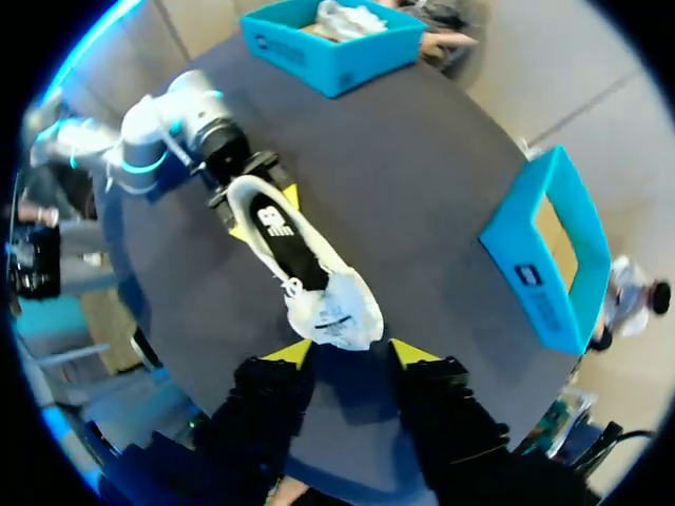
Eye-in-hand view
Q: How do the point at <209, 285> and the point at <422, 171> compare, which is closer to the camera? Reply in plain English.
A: The point at <209, 285> is closer.
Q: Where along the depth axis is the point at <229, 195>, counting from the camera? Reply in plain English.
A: I'd estimate 231 mm.
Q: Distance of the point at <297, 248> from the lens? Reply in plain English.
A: Around 310 mm.
